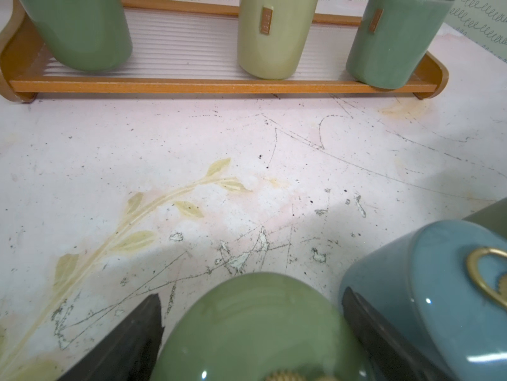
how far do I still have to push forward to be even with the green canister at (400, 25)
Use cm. About 19.5 centimeters, forward only.
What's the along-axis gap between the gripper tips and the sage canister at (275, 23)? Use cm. Approximately 18.5 centimeters.
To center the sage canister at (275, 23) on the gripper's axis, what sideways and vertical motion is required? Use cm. It's 2.1 centimeters right and 12.5 centimeters up.
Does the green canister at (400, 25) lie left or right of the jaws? I'm going with right.
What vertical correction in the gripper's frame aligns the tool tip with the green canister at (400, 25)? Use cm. The gripper should go 12.5 centimeters up.
